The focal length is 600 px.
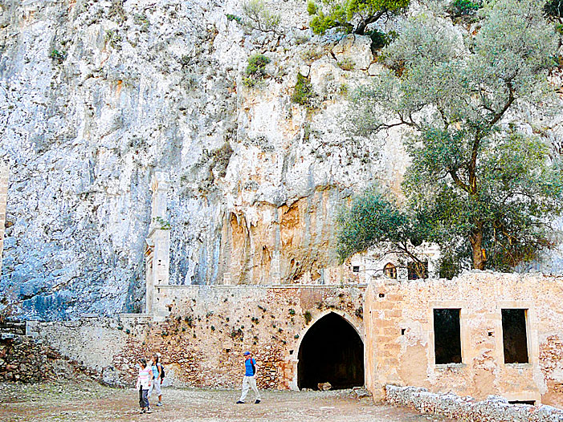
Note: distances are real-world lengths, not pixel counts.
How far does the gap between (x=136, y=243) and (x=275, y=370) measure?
45.2ft

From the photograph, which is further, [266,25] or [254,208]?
[266,25]

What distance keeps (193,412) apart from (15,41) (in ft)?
107

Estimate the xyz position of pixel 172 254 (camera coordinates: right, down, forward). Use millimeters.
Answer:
(-5861, 2352, 32118)

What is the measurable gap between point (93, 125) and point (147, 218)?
682 cm

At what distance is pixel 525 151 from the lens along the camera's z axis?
70.9 feet

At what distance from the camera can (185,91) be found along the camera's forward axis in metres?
36.3

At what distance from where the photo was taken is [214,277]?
32063 mm

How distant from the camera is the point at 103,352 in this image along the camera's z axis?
2086 centimetres

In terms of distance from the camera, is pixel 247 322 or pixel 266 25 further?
pixel 266 25

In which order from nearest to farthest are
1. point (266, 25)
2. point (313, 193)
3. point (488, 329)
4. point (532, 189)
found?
point (488, 329)
point (532, 189)
point (313, 193)
point (266, 25)

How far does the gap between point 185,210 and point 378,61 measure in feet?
46.0

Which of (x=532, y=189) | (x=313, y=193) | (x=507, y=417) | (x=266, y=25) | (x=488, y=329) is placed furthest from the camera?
(x=266, y=25)

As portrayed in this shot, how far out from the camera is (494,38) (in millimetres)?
22823

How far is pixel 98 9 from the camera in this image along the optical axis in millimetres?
37914

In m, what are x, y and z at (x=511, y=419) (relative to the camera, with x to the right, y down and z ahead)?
(4.08, 3.70, 10.48)

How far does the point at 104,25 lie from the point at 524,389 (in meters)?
32.3

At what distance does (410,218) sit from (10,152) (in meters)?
24.6

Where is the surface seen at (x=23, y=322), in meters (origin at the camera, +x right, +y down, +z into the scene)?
(-8.76, 3.78, 20.43)

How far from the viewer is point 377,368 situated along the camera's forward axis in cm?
1530

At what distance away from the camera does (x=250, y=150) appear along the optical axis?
32.5m

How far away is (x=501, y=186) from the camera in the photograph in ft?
69.5
